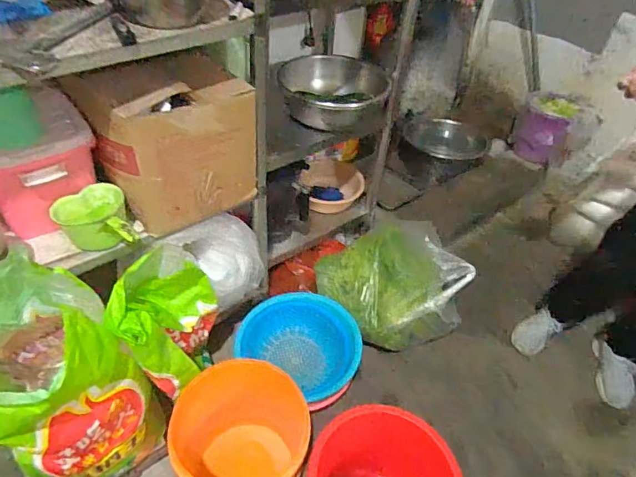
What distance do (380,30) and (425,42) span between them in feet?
1.343

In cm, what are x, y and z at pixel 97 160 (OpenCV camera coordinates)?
(-53.8, -19.0, 107.4)

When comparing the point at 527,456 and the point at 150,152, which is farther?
the point at 527,456

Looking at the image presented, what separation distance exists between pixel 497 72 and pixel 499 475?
6.466 ft

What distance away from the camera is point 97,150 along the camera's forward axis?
106.4 cm

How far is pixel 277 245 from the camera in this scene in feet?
5.326

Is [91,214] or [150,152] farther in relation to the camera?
[91,214]

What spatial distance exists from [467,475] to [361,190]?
107.8 cm

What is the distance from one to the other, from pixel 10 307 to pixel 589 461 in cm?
158.6

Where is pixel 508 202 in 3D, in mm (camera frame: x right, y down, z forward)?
(971, -183, 2246)

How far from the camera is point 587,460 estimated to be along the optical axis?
1318mm

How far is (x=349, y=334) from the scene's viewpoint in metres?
1.380

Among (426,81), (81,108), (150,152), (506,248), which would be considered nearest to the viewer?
(150,152)

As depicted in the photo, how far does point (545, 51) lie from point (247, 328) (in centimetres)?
191.6

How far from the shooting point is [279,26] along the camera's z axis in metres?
1.584

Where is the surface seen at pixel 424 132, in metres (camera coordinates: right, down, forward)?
(0.553, -0.550, 2.288)

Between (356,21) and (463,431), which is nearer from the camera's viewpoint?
(463,431)

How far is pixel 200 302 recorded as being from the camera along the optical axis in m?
1.161

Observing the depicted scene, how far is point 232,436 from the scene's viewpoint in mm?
1275

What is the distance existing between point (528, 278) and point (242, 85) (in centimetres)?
151.1

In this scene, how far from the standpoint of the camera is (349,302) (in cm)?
144.7

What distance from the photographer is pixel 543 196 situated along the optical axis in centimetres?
225.7

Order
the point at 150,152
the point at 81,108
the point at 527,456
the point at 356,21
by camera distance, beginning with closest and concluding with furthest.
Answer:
the point at 150,152 < the point at 81,108 < the point at 527,456 < the point at 356,21
